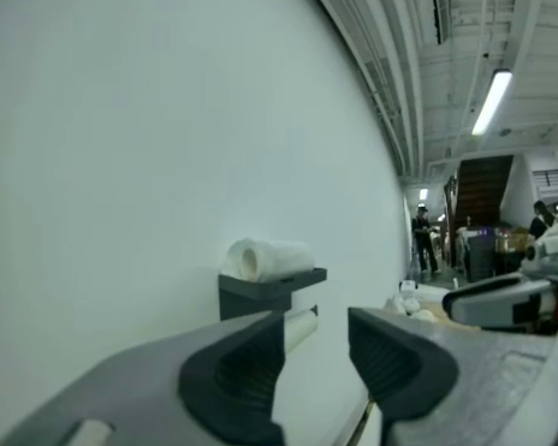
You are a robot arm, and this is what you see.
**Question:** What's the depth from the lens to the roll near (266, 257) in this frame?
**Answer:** 8.7 in

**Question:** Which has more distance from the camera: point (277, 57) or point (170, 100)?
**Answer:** point (277, 57)

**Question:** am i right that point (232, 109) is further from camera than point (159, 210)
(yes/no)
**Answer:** yes

